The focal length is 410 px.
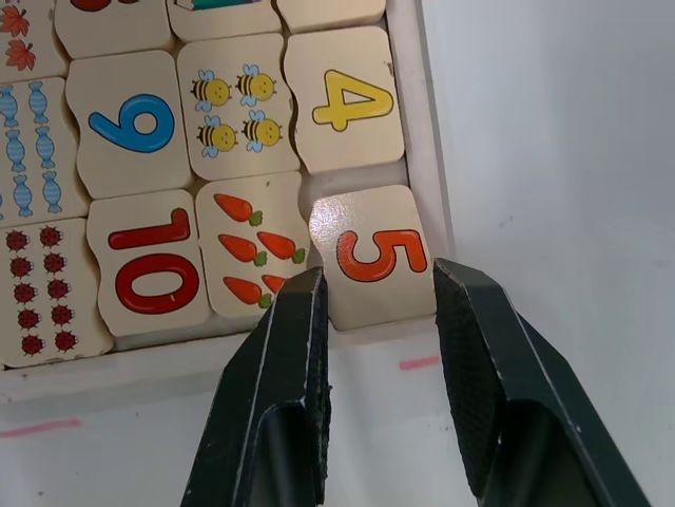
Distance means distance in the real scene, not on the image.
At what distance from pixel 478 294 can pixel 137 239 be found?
0.084 metres

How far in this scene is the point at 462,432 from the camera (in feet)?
0.260

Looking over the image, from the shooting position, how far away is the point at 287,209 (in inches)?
4.23

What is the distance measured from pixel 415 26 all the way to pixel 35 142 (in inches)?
4.05

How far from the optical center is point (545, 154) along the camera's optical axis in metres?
0.113

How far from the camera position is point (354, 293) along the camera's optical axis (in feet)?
0.321

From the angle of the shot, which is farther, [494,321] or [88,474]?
[88,474]

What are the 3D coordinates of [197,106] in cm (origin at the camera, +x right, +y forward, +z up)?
(-3.6, 10.5, 3.7)

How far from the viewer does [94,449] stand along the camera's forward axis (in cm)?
11.5

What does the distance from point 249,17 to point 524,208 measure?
8.9 cm

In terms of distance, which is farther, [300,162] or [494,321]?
[300,162]

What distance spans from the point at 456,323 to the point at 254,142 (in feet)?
0.217

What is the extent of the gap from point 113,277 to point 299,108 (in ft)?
0.213

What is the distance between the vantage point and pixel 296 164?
10.7 centimetres

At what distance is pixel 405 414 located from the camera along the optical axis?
11.7cm

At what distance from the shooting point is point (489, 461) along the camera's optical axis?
66mm

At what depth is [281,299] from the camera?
0.084 meters

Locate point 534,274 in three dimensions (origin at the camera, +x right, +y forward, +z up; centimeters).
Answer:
(5.5, 11.5, -0.6)

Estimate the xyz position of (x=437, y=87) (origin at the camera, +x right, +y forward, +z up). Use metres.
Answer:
(0.027, 0.110, 0.044)

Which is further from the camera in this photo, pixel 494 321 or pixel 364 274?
pixel 364 274

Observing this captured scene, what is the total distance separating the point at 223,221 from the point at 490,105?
0.258 ft
